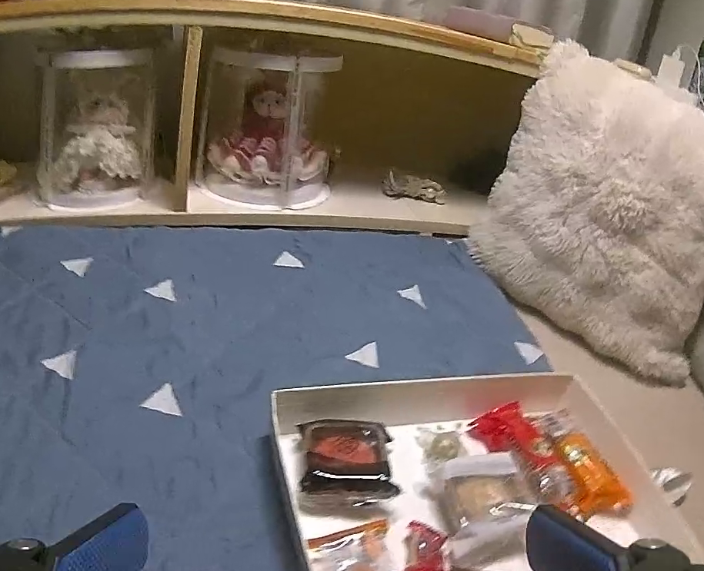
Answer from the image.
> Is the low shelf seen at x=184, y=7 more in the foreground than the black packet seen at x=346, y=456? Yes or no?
no
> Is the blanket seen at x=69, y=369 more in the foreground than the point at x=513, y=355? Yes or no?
yes
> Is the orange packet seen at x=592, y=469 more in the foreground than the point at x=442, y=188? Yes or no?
yes
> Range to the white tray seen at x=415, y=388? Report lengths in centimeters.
Depth: 51.6 cm.
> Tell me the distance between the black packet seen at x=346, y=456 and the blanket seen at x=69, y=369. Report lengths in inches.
Just about 10.5 in.
